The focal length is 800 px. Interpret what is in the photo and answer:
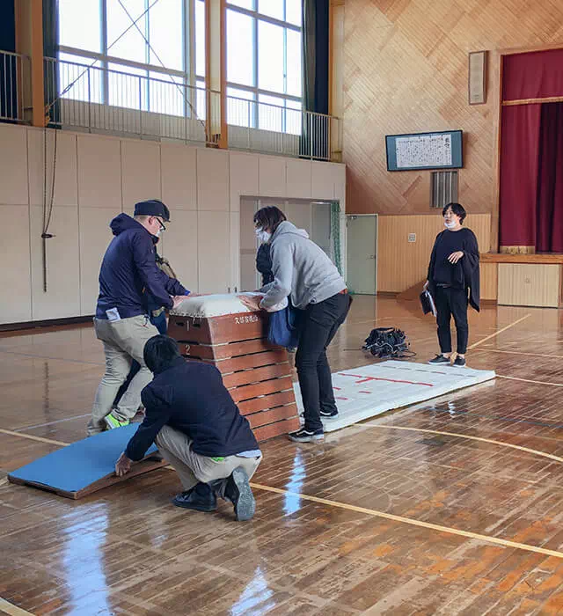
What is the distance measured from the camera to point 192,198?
15094mm

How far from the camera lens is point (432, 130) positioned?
57.3ft

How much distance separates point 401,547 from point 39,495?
2.02 metres

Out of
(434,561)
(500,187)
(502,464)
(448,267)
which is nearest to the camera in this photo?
(434,561)

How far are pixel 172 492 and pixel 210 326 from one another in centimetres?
122

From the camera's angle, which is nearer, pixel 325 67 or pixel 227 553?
pixel 227 553

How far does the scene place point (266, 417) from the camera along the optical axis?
18.2 ft

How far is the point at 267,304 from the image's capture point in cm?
529

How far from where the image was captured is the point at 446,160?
56.7ft

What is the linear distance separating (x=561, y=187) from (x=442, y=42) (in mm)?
4033

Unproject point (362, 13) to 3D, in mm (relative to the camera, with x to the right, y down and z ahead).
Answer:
(1858, -6720, 18219)

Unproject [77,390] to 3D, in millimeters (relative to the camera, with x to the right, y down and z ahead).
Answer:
(-1885, 761, 7383)

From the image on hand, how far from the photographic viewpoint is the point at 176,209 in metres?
14.8

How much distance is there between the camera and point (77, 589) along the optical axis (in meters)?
3.17

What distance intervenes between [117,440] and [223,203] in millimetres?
11199

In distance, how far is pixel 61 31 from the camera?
1355cm

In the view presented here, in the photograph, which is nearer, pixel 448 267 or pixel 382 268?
pixel 448 267

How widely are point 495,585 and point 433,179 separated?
1526 centimetres

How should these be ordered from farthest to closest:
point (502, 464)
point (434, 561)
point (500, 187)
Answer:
point (500, 187)
point (502, 464)
point (434, 561)

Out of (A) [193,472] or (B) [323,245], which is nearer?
(A) [193,472]

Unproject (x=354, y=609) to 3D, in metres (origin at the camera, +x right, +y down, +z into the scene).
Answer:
(0.27, 1.13, 2.98)

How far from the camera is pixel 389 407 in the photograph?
6418 mm

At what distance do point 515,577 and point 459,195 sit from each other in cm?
1488
